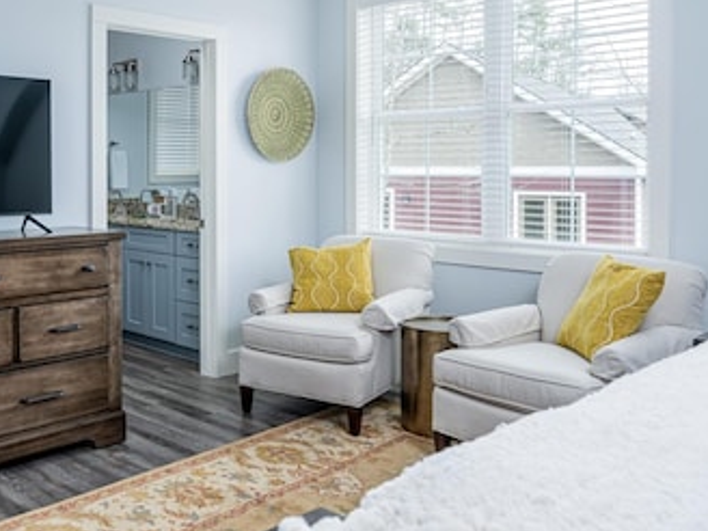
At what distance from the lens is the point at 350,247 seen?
4.37 m

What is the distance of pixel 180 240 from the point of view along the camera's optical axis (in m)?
5.11

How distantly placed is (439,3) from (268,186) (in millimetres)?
1500

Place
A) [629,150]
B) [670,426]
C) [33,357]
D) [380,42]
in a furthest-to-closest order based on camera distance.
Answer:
[380,42] → [629,150] → [33,357] → [670,426]

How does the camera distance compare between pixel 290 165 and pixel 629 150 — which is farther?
pixel 290 165

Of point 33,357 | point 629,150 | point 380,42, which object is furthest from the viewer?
point 380,42

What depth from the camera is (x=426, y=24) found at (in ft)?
15.1

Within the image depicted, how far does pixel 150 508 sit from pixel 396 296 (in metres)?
1.72

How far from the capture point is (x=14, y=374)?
3129mm

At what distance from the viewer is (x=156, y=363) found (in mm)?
5046

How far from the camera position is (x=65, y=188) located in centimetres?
376

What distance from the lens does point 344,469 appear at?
338cm

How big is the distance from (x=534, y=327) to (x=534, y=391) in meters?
0.73

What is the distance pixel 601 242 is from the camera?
13.4ft

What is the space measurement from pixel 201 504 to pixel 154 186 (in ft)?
11.1

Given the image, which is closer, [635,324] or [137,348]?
[635,324]

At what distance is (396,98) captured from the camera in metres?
4.79

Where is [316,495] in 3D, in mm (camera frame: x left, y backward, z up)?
(157, -3091, -888)

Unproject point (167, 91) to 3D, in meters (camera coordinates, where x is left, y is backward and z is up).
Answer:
(1.40, -5.62, 1.30)

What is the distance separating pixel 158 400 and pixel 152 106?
250cm

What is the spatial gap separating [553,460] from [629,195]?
2.98 m

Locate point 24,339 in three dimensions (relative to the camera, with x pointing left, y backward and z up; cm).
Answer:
(139, -315, -32)
